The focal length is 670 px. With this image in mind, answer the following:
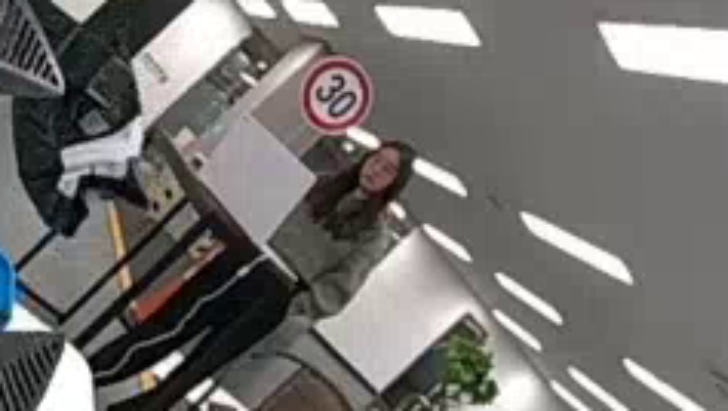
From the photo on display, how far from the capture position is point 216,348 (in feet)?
6.959

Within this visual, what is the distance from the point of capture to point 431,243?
9.198 m

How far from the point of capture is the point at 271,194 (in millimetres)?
1918

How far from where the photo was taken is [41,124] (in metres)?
1.882

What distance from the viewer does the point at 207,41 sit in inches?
306.06

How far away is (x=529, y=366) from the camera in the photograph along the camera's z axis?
9882mm

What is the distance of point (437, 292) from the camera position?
30.117ft
